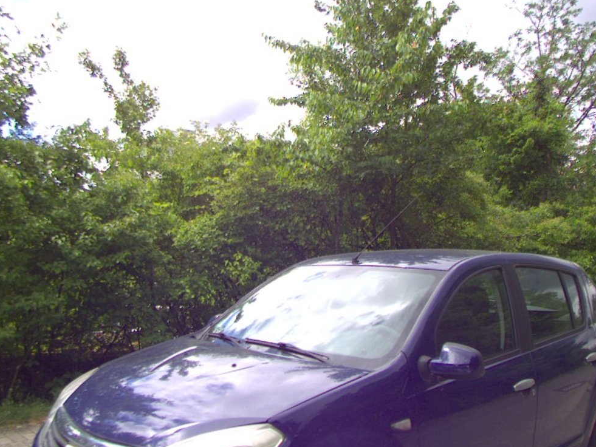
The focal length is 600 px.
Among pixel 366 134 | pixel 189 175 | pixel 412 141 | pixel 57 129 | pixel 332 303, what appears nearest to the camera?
pixel 332 303

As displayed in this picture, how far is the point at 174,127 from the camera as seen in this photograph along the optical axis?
12997mm

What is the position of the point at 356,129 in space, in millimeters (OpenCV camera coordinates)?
(837, -1297, 8856)

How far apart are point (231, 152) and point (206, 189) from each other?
106 cm

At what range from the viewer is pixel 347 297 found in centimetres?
431

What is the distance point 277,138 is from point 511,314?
6.34 m

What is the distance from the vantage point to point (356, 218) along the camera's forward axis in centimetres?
1156

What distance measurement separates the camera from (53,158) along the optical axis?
735 cm

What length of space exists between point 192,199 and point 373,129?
325 cm

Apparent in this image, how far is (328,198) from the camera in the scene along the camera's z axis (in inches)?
391

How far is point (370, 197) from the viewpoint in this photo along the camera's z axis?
1068 centimetres

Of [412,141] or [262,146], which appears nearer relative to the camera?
[262,146]

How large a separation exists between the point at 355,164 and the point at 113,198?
328 cm

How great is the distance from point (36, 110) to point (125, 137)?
10.5 ft

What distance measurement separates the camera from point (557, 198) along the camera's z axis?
16.5 m

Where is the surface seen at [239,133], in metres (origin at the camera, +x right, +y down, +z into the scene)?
(-0.91, -1.32, 9.21)

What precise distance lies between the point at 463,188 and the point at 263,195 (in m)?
4.12

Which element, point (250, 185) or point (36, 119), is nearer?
point (36, 119)

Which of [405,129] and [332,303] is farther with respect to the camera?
[405,129]

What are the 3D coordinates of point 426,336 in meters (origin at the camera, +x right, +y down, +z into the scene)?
(1.06, 0.90, 4.99)

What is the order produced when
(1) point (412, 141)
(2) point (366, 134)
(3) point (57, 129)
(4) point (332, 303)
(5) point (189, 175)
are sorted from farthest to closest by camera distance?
1. (1) point (412, 141)
2. (5) point (189, 175)
3. (2) point (366, 134)
4. (3) point (57, 129)
5. (4) point (332, 303)

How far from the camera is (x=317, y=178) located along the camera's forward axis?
1014cm

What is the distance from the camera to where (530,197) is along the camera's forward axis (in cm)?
1805
